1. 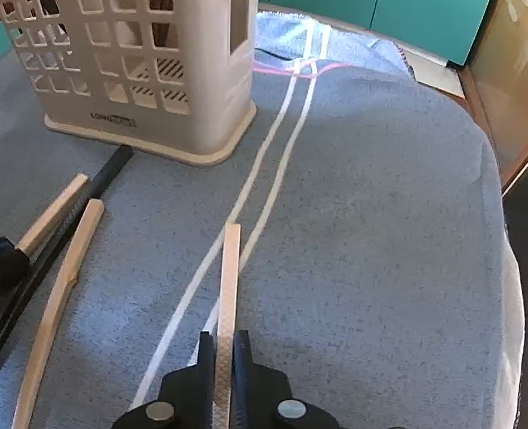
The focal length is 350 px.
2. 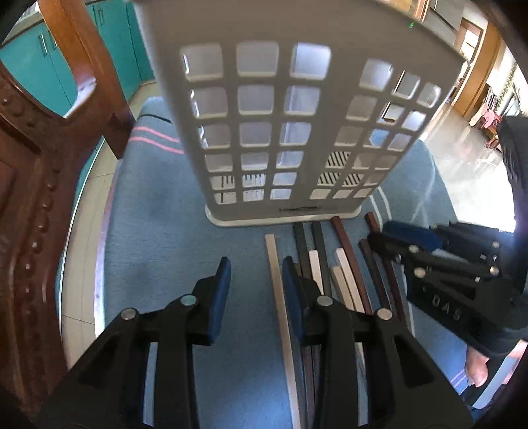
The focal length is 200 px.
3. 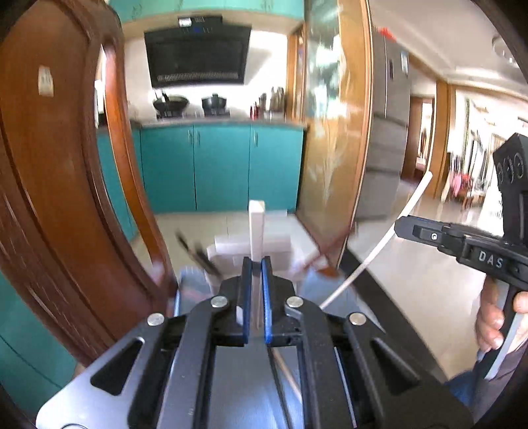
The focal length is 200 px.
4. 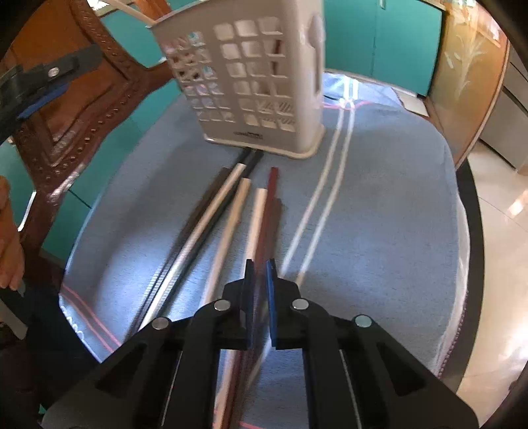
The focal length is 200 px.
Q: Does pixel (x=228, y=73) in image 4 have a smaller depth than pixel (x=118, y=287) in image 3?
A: Yes.
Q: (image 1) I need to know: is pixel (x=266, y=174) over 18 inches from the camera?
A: No.
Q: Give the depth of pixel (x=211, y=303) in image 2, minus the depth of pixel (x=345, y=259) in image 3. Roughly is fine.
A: -48 inches.
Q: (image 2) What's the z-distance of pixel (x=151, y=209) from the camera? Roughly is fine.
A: About 5 inches.
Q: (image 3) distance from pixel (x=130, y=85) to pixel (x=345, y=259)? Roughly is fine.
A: About 96 inches.
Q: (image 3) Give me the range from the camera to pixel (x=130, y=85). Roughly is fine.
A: About 56 inches.
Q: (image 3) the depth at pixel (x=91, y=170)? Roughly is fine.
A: About 7 inches.
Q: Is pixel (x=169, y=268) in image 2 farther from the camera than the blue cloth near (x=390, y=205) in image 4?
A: No.
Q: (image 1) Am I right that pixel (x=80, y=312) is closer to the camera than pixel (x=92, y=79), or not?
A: Yes.
